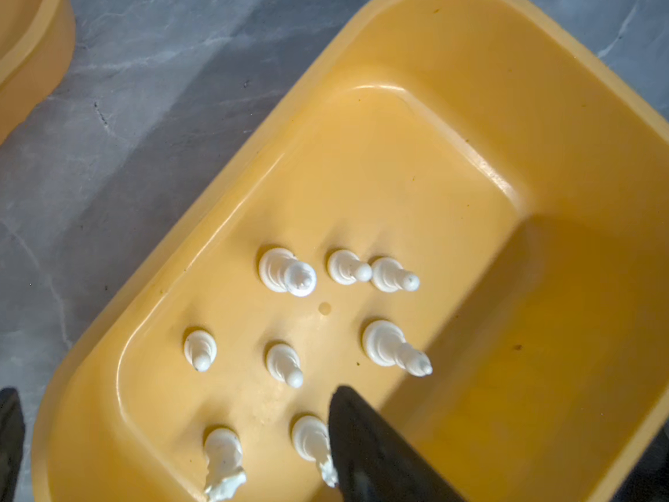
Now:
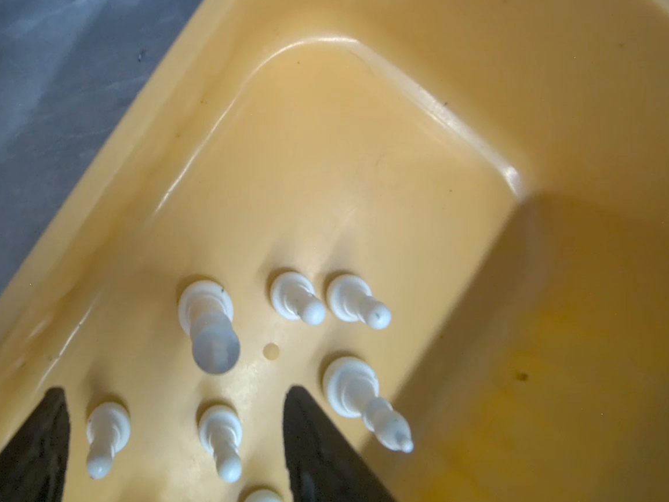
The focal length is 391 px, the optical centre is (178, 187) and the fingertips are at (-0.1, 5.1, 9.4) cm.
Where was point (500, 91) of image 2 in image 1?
[507, 134]
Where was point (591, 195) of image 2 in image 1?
[573, 216]
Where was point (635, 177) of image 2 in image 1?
[602, 202]
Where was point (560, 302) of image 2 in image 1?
[549, 294]
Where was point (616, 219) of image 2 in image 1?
[591, 234]
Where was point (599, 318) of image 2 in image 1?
[576, 305]
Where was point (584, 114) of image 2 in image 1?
[565, 154]
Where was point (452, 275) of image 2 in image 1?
[467, 269]
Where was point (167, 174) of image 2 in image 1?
[261, 170]
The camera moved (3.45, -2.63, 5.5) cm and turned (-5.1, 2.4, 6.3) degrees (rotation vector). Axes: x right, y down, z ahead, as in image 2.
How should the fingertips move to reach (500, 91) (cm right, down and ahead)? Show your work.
In image 1: (507, 134)
Lens distortion: small, but non-square pixels can throw off triangulation
Depth by eye ≈ 13.0 cm
Right of the camera ≈ 10.7 cm
Down from the camera ≈ -3.0 cm
Offset = (right, down, depth) - fingertips = (10.7, -3.0, 13.0) - (-0.1, 5.1, 9.4) = (10.8, -8.1, 3.6) cm
Would the fingertips close on that exact spot? no
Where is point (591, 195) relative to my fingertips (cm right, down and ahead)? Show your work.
In image 1: (573, 216)
Lens distortion: small
With the camera's turn undone = (573, 216) rotated by (5.1, -2.4, -6.3) degrees = (541, 140)
Parallax in y = 140 - 195 = -55 px
Pixels from centre = 140 - 187 = -47 px
Depth = (focal length * move down - pixels from centre * move ahead) / parallax = (391 * (-2.63) - (-47) * 5.5) / (-55) = (-1028.33 - (-258.5)) / (-55) = -769.83 / (-55) = 14.0 cm
Right of the camera = (x - centre x) * depth / focal length = (591 - 178) * 14.0 / 391 = 14.8 cm
Down from the camera = (y - centre y) * depth / focal length = (195 - 187) * 14.0 / 391 = 0.3 cm
Offset = (right, down, depth) - fingertips = (14.8, 0.3, 14.0) - (-0.1, 5.1, 9.4) = (14.9, -4.8, 4.6) cm
Would the fingertips close on that exact spot? no
